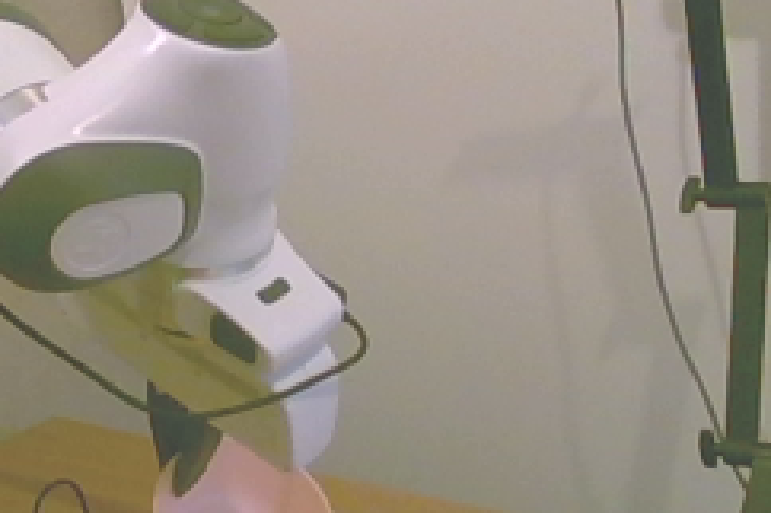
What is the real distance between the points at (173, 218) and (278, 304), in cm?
9.6
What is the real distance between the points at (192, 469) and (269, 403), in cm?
13.6
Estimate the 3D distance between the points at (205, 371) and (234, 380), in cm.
2.1
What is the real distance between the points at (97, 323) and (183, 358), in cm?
7.5
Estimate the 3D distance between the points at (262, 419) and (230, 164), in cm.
16.4
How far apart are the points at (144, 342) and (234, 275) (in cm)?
10.9
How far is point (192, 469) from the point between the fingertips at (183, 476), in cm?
2.1
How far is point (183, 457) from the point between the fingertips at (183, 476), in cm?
3.7
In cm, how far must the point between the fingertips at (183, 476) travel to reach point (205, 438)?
5.2
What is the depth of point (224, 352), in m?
0.69
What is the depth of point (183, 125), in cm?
60.1
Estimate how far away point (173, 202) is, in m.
0.60
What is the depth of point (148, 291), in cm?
68.6
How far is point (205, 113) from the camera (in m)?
0.60
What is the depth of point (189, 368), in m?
0.74
